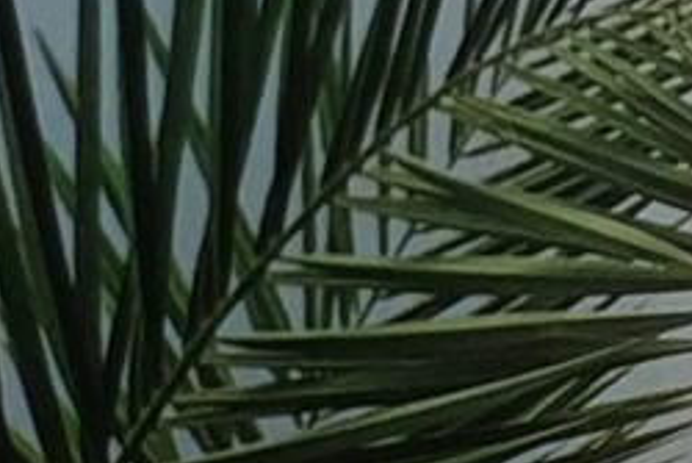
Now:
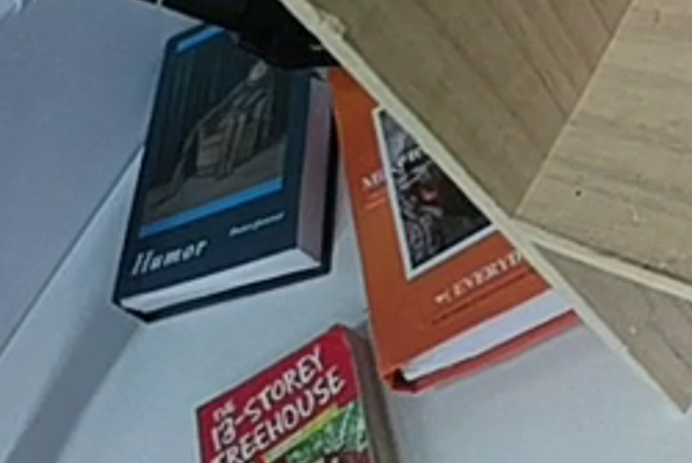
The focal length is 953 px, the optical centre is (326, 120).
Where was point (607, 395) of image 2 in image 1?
out of view
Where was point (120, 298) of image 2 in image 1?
out of view
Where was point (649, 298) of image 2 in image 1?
out of view
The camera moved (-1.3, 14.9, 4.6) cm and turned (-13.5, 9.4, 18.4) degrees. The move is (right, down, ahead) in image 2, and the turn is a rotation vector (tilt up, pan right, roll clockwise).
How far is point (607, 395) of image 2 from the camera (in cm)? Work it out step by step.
Same point in image 1: out of view, so can't triangulate
Depth ~ 47.8 cm
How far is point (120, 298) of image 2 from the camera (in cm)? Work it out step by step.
Same point in image 1: out of view, so can't triangulate
Depth ~ 70.4 cm
